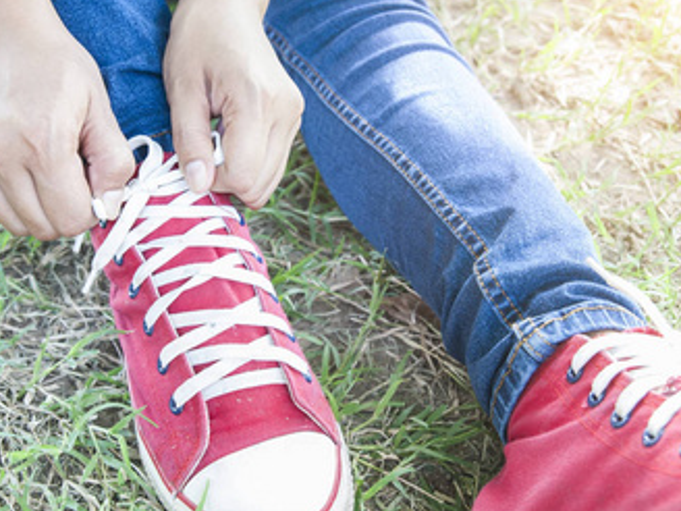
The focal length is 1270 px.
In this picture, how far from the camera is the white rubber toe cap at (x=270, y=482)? approx. 61.6 cm
